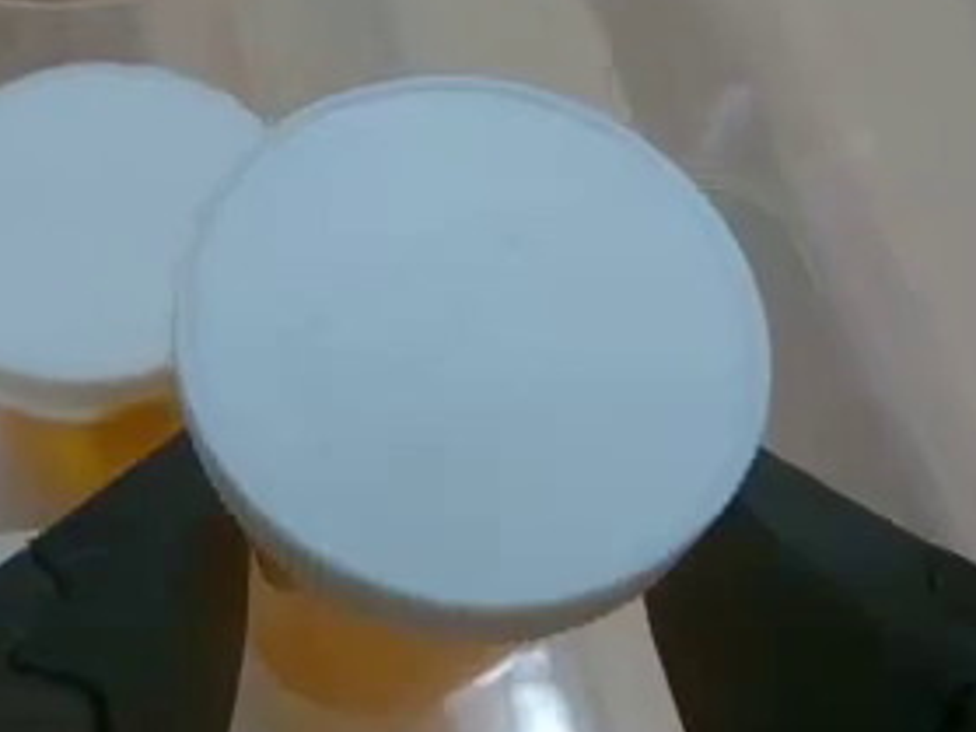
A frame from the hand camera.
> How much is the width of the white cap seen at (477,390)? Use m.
about 0.045 m
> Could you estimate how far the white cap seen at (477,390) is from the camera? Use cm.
about 8.3 cm
